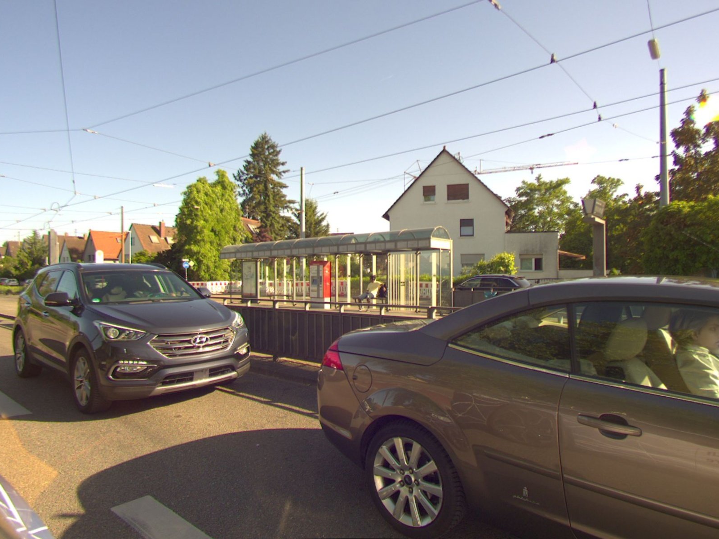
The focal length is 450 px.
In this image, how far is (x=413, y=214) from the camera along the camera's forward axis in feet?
121

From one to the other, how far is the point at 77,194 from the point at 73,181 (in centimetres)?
340

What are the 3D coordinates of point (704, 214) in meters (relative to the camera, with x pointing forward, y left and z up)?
(19.56, -14.99, 2.31)

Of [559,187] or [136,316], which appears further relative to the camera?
[559,187]

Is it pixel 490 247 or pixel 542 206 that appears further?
pixel 542 206

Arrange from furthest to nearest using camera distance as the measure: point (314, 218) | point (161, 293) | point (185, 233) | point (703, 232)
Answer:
1. point (314, 218)
2. point (185, 233)
3. point (703, 232)
4. point (161, 293)

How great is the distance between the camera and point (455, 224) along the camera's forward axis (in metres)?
36.0

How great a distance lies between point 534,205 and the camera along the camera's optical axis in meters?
53.9

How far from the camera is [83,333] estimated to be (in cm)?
465

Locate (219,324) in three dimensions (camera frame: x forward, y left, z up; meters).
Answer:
(5.23, 1.63, -0.63)

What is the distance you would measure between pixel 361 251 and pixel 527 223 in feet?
145

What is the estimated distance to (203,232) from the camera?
144 ft

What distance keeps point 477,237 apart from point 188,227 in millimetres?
28161

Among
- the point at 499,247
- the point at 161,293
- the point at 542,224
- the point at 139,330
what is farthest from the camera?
the point at 542,224

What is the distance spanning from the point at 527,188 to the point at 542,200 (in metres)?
3.75

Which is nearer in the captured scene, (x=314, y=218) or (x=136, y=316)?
(x=136, y=316)

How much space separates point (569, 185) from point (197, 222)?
4198cm

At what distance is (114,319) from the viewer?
15.2 ft

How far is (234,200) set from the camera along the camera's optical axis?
5058 cm

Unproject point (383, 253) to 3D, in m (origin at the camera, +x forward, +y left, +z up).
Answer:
(17.37, -0.94, 0.62)

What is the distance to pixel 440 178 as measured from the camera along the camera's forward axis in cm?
3642

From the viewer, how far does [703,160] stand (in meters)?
23.2

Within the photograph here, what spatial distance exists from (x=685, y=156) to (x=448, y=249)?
55.1 ft
